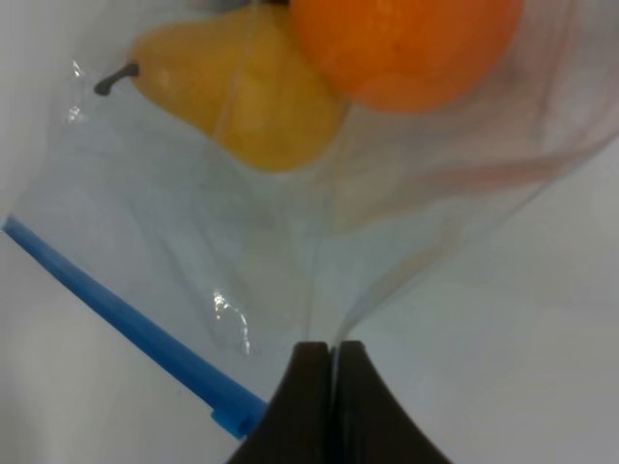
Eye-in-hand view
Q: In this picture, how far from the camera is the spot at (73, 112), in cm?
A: 35.6 cm
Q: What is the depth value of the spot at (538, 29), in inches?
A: 7.0 in
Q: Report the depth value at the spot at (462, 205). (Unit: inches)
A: 7.8 in
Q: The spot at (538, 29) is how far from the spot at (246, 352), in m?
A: 0.174 m
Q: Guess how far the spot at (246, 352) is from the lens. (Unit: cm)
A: 26.4 cm
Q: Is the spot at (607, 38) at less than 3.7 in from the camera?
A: no
